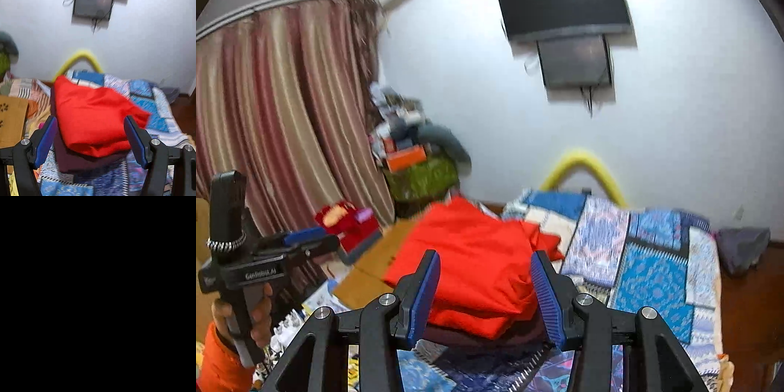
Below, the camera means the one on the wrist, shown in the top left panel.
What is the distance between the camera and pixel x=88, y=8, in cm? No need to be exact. 99 cm
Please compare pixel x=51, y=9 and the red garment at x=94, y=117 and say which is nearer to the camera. The red garment at x=94, y=117
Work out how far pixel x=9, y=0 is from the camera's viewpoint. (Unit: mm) 789 mm
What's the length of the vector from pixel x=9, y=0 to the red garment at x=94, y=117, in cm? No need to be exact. 164 cm
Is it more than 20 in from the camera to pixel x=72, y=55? Yes
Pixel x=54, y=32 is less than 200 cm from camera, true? Yes
